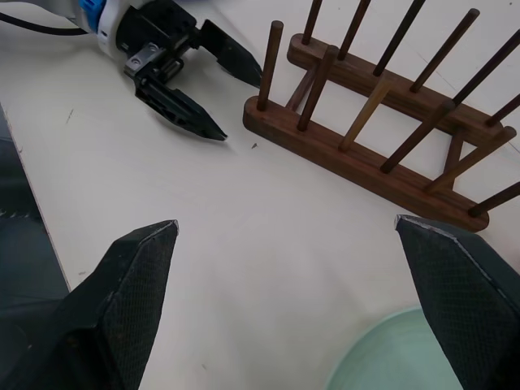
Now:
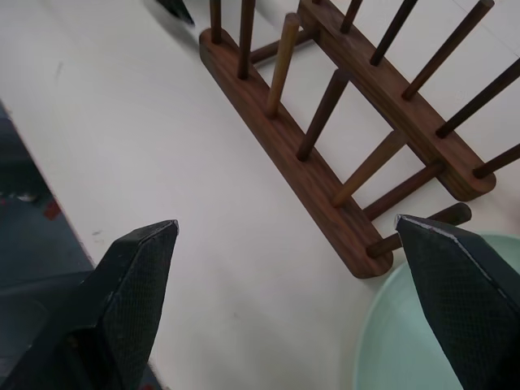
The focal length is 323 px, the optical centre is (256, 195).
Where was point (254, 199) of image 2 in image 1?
[232, 247]
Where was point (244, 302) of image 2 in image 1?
[210, 350]
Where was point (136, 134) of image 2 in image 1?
[128, 177]
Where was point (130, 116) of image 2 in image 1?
[124, 159]
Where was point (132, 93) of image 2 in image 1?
[130, 137]
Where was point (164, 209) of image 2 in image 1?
hidden
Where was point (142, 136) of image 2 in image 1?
[133, 179]
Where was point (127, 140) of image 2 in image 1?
[118, 181]
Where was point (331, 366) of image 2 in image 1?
out of view
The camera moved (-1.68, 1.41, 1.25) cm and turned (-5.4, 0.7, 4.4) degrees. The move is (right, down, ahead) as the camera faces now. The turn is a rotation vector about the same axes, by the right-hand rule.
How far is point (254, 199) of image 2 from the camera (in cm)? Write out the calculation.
Same point in image 1: (232, 247)
Lens distortion: small
With the camera's turn undone = (232, 247) rotated by (5.4, -0.7, -4.4) degrees = (231, 218)
Parallax in x = 231 - 254 = -23 px
Pixels from centre = 231 - 256 = -25 px
Depth = (focal length * move right - pixels from centre * move ahead) / parallax = (323 * (-1.68) - (-25) * 1.25) / (-23) = (-542.64 - (-31.25)) / (-23) = -511.39 / (-23) = 22.2 cm
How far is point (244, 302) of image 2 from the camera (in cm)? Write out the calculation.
Same point in image 1: (210, 350)
Lens distortion: small
With the camera's turn undone = (210, 350) rotated by (5.4, -0.7, -4.4) degrees = (218, 317)
Parallax in x = 218 - 244 = -26 px
Pixels from centre = 218 - 256 = -38 px
Depth = (focal length * move right - pixels from centre * move ahead) / parallax = (323 * (-1.68) - (-38) * 1.25) / (-26) = (-542.64 - (-47.5)) / (-26) = -495.14 / (-26) = 19.0 cm
